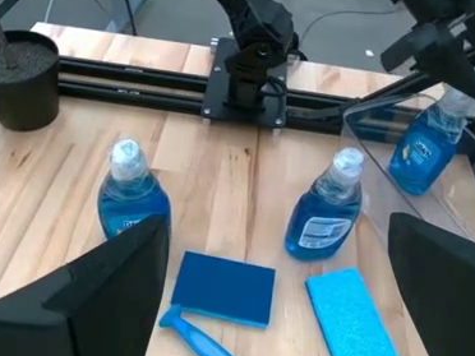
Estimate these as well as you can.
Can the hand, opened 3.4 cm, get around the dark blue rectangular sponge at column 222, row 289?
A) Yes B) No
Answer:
B
